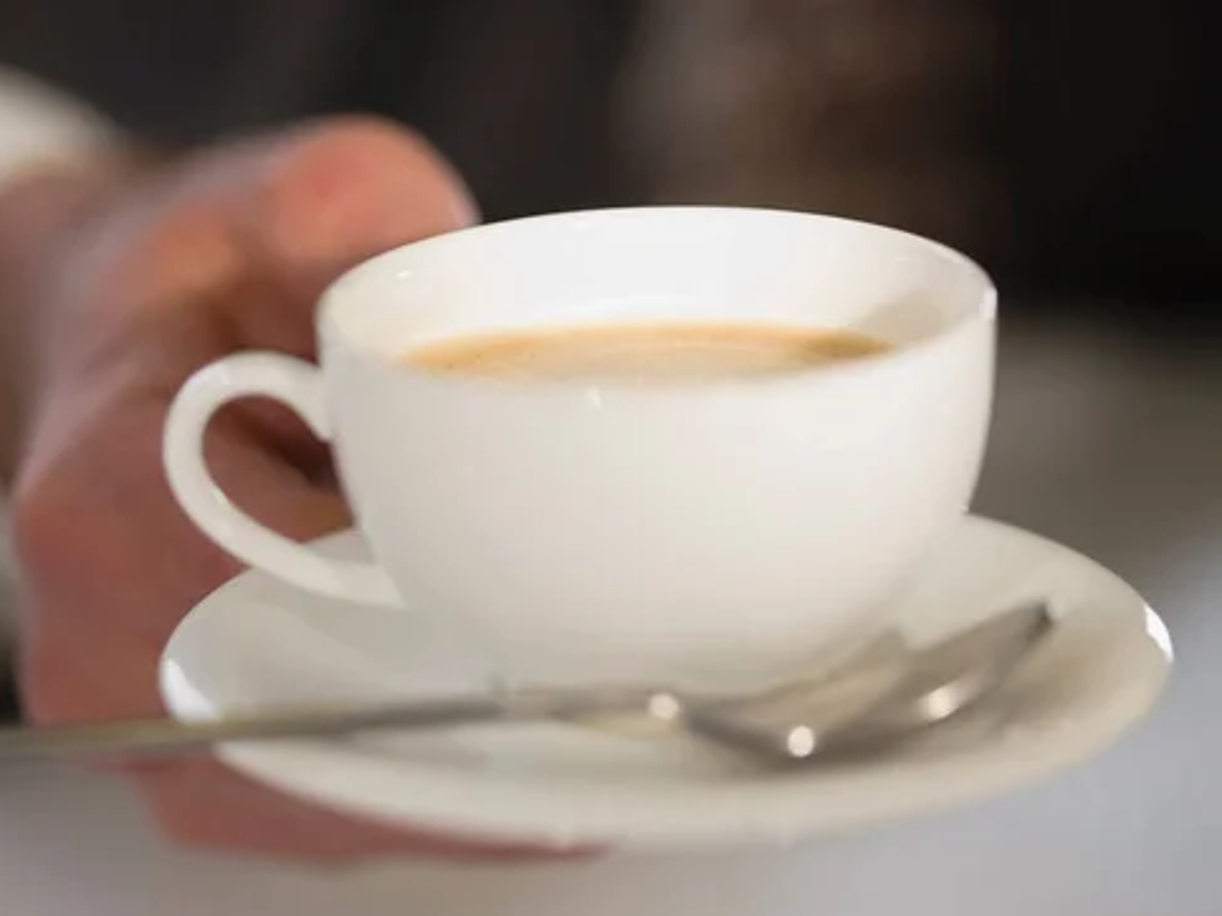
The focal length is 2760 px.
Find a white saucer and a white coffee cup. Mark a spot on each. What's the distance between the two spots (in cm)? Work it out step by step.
White saucer: pixel (664, 770), depth ≈ 34.8 cm
White coffee cup: pixel (628, 466), depth ≈ 34.3 cm
Offset in the image plane ≈ 3.8 cm
Depth offset = 34.8 - 34.3 = 0.5 cm
Total distance = sqrt(offset in the image plane^2 + depth offset^2) = sqrt(3.8^2 + 0.5^2) = 3.8 cm
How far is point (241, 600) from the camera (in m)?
0.400
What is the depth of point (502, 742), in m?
0.362
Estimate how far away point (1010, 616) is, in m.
0.383
